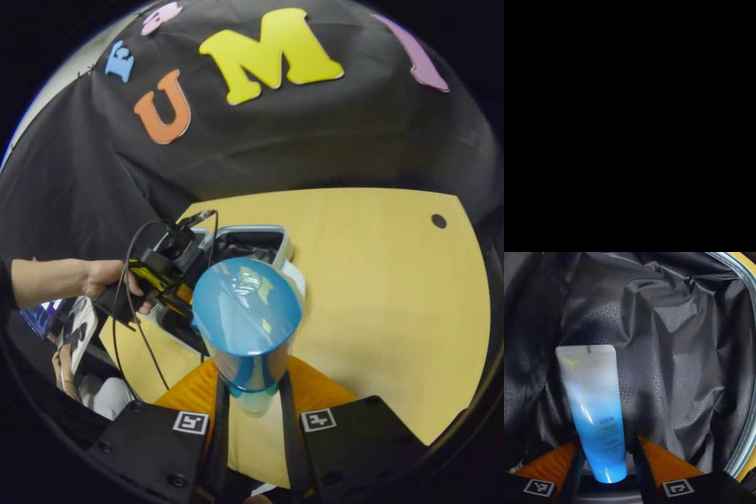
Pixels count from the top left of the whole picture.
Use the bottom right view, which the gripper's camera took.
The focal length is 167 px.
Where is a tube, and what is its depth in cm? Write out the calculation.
Position in the image: (594, 406)
Opposite edges: (571, 416), (621, 411)
Span in pixels = √((621 - 571)² + (416 - 411)²) = 50 px
True span ≈ 3.3 cm
Distance from the camera = focal length × true span / span in pixels = 167 × 3.3 / 50 = 11.0 cm
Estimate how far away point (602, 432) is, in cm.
10.7
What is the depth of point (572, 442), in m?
0.13
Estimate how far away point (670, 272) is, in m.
0.15
